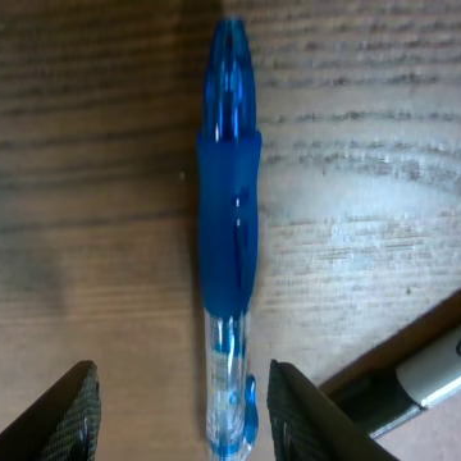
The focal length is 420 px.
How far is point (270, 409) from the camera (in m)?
0.093
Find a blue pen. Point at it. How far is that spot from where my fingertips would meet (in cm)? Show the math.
Where the fingertips would meet: pixel (184, 381), depth ≈ 9.5 cm
Blue pen: pixel (231, 136), depth ≈ 7.0 cm
Ahead = object depth - fingertip depth = 7.0 - 9.5 = -2.5 cm
Right of the fingertips ≈ 0.8 cm
Down from the fingertips ≈ -5.0 cm
Distance = √(ahead² + right² + down²) = √((-2.5)² + 0.8² + (-5.0)²) = 5.6 cm
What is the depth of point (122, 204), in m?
0.086
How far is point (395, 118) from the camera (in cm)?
7.5
